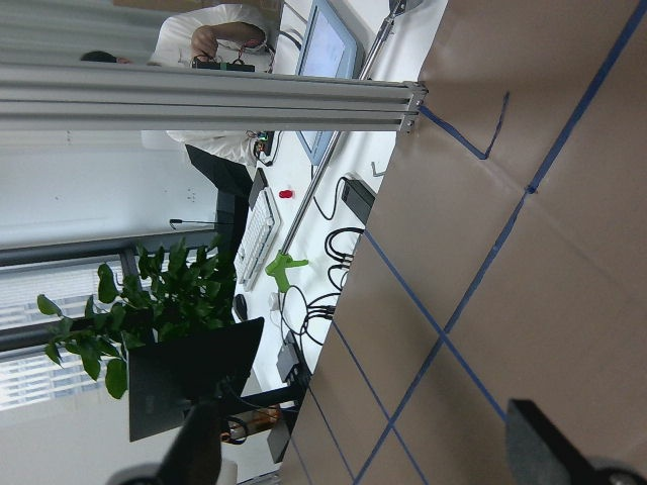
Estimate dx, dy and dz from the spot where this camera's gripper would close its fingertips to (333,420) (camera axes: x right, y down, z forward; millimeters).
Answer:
(4, 326, 850)

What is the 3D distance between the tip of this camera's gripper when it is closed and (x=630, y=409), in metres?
0.405

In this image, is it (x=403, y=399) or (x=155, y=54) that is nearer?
(x=403, y=399)

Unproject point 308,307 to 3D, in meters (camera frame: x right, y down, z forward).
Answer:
(-0.039, 0.151, 1.093)

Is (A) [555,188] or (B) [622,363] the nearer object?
(B) [622,363]

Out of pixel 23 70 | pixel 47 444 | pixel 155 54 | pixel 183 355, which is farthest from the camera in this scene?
pixel 47 444

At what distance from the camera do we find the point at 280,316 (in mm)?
1399

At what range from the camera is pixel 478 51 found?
1.808 feet

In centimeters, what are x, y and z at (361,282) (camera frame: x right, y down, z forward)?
(6.4, 7.1, 84.2)

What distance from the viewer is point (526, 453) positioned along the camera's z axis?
5.12 inches

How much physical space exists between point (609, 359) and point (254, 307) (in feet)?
4.201

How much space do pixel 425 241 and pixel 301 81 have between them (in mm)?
282

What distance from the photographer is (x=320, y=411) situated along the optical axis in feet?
3.474

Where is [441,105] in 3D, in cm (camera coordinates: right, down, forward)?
(15.1, -17.9, 61.4)

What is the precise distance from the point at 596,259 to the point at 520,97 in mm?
189

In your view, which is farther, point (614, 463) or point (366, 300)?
point (366, 300)

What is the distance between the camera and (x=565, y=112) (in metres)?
0.464

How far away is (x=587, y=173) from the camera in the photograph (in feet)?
1.480

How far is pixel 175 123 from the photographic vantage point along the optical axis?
508 millimetres

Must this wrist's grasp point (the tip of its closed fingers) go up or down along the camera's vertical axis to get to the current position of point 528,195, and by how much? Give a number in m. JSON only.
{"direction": "up", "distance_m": 0.109}

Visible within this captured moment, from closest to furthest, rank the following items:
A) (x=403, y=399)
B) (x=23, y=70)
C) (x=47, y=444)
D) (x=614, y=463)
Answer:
(x=23, y=70) < (x=614, y=463) < (x=403, y=399) < (x=47, y=444)

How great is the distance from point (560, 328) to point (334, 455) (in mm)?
686

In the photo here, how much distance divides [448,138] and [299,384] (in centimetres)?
89.7

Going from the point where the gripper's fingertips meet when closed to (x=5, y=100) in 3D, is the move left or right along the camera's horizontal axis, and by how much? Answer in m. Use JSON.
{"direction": "left", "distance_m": 0.302}

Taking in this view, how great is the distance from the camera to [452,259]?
2.063 feet

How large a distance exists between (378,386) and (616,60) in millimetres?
610

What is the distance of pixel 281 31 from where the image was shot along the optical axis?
1181 millimetres
